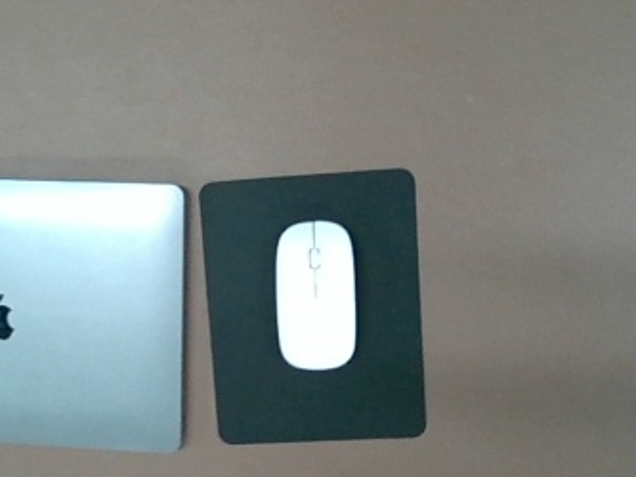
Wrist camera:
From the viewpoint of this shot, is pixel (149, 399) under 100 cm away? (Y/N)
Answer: Y.
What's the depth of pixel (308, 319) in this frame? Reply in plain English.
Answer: That's 56.0 cm.
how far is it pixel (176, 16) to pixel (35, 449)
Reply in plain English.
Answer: 36.3 cm or so.
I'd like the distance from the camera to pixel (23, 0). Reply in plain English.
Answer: Roughly 56.6 cm from the viewpoint.
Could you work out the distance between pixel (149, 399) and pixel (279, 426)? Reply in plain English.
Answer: About 10.5 cm.
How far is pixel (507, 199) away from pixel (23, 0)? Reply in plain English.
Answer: About 39.8 cm.
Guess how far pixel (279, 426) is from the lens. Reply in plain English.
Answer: Its depth is about 57.9 cm.
